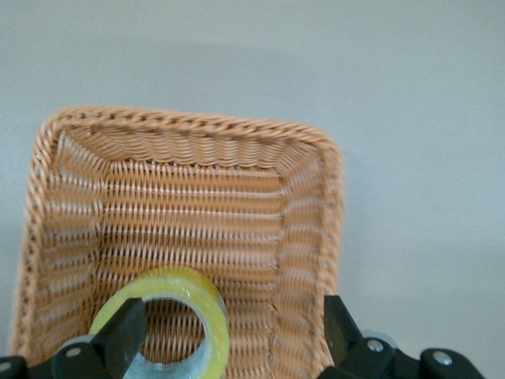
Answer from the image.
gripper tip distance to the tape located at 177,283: 3.3 in.
